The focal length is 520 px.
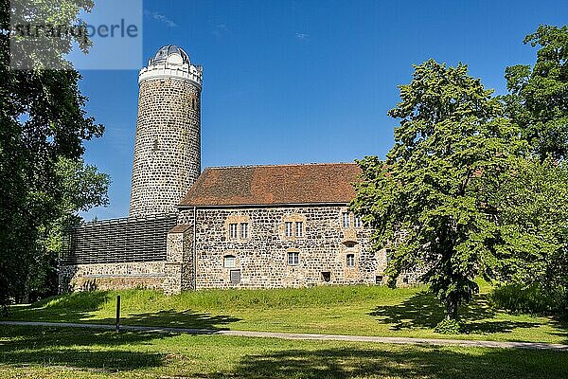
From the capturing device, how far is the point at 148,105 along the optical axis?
159 ft

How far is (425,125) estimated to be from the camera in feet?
73.4

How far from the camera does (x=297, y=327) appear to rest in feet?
74.9

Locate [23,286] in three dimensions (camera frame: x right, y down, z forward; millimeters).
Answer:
(-9770, 3635, 19422)

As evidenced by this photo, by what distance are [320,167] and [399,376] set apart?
103 ft

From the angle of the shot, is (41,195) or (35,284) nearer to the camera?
(41,195)

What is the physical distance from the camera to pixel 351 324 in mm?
24188

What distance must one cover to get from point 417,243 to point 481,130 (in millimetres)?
5291

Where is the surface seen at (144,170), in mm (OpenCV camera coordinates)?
(-12835, -1784, 47656)

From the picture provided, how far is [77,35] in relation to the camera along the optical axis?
1580 centimetres

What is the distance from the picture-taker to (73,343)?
676 inches

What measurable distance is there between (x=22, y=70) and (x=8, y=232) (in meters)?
4.92

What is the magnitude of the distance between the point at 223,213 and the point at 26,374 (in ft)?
96.1

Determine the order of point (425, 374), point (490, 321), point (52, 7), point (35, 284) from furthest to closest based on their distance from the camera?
1. point (35, 284)
2. point (490, 321)
3. point (52, 7)
4. point (425, 374)

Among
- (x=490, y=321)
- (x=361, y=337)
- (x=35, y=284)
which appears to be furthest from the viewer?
(x=35, y=284)

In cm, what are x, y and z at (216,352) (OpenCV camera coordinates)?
(-185, 447, 1420)

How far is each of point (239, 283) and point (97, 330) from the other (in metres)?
17.5

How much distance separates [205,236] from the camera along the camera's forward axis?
39.2 meters

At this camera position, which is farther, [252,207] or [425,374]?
[252,207]

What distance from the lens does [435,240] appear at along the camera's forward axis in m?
21.4

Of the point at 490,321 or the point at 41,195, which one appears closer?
the point at 41,195

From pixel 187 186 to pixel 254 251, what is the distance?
1281 cm

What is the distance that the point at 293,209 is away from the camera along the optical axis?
3850 centimetres
